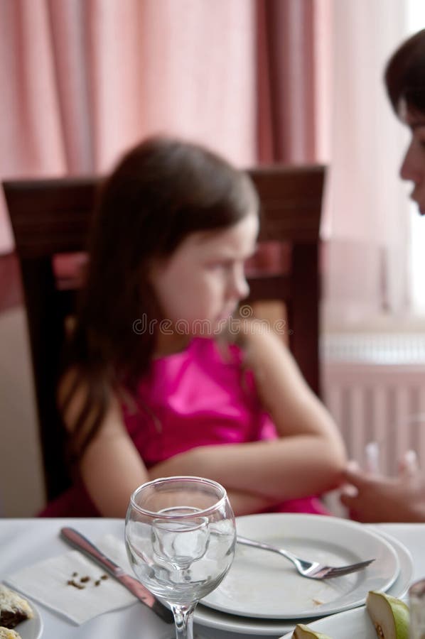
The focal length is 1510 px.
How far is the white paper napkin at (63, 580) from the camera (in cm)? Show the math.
Endpoints: (13, 588), (124, 544)
Actual size ≈ 10.4 cm
Apparent size = sqrt((124 - 13)^2 + (588 - 544)^2) = 119 px
Distance = focal length * actual size / apparent size = 1510 * 10.4 / 119 = 132.0 cm
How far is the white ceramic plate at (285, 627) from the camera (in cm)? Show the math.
Endpoints: (212, 637), (412, 559)
Actual size ≈ 17.6 cm
Apparent size = sqrt((412 - 212)^2 + (637 - 559)^2) = 215 px
Distance = focal length * actual size / apparent size = 1510 * 17.6 / 215 = 123.6 cm
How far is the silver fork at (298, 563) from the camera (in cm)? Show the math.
Endpoints: (236, 542), (370, 565)
Actual size ≈ 11.8 cm
Apparent size = sqrt((370 - 236)^2 + (565 - 542)^2) = 136 px
Distance = focal length * actual size / apparent size = 1510 * 11.8 / 136 = 131.0 cm
